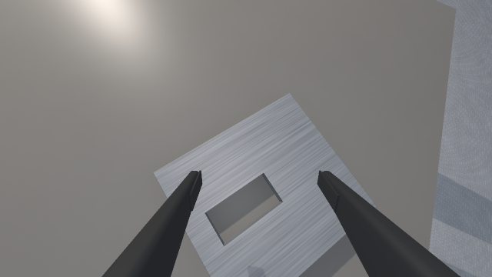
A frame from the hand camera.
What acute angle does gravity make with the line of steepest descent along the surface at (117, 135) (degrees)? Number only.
90
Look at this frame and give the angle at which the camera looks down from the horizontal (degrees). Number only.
73
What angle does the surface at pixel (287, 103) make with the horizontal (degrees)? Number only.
0
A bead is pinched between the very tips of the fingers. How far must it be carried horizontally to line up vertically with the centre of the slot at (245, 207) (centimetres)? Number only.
2.1
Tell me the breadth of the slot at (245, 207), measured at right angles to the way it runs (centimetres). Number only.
2.9
